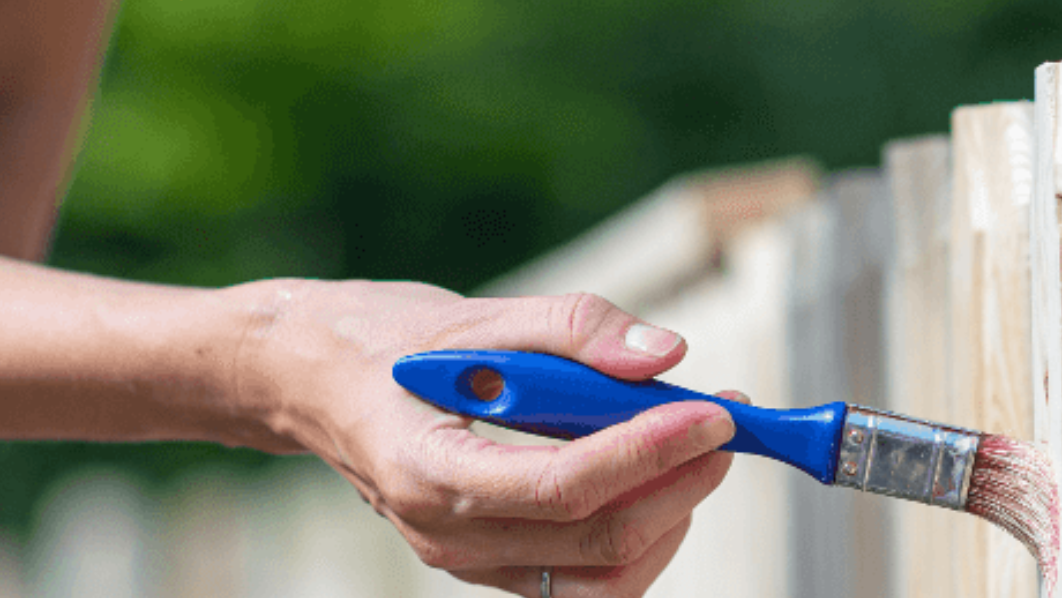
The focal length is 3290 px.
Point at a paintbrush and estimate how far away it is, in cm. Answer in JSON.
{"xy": [765, 435], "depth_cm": 94.0}
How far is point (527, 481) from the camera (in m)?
0.90
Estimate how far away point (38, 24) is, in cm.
123.6
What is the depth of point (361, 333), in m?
0.93
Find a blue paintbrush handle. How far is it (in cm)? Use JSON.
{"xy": [606, 405], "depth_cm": 92.4}
